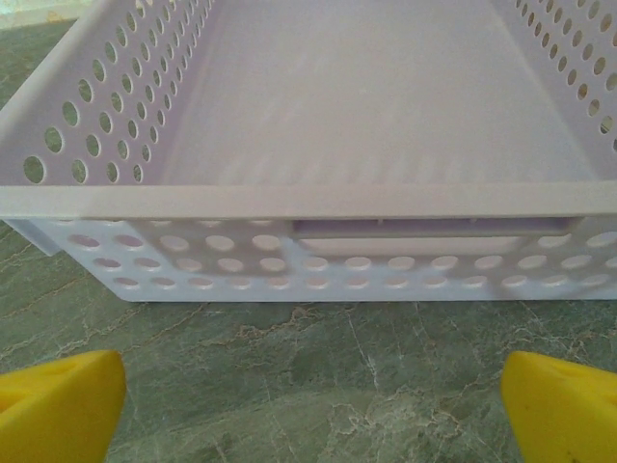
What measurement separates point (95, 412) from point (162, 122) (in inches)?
6.79

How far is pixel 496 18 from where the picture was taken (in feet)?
1.004

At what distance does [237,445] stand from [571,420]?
106 millimetres

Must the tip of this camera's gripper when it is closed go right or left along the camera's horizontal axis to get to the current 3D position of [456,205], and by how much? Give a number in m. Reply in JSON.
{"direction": "right", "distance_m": 0.033}

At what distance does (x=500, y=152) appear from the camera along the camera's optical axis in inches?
8.46

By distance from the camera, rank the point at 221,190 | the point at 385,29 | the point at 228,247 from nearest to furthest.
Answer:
1. the point at 221,190
2. the point at 228,247
3. the point at 385,29

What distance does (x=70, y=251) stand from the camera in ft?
0.408

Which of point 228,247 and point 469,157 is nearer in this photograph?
point 228,247

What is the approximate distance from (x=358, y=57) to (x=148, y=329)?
0.771 feet

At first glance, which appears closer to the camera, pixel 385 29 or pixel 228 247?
pixel 228 247

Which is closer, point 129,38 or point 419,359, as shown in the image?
point 419,359

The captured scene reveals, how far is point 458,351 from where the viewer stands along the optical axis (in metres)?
0.148

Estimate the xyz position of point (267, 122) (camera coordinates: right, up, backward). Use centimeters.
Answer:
(-2.9, 6.8, -24.0)

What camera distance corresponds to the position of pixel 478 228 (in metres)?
0.104

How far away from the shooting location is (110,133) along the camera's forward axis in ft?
0.539

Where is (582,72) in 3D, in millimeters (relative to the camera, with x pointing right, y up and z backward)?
(161, 92, -222)

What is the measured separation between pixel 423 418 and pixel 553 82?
0.228m

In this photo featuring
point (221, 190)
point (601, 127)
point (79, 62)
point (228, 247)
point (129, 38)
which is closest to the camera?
point (221, 190)

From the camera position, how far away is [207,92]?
263 millimetres

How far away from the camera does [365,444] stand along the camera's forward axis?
131 mm

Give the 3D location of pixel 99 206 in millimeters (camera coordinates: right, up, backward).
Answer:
(-50, 5, -88)

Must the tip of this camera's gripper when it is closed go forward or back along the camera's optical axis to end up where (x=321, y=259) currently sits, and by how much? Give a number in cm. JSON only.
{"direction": "forward", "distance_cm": 3.5}

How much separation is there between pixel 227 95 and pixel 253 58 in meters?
0.049

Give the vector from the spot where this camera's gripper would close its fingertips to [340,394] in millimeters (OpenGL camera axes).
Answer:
(10, -27, -48)

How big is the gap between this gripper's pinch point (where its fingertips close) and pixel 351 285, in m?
0.054

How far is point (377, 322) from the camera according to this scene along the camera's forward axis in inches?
6.19

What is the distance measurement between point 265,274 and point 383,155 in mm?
115
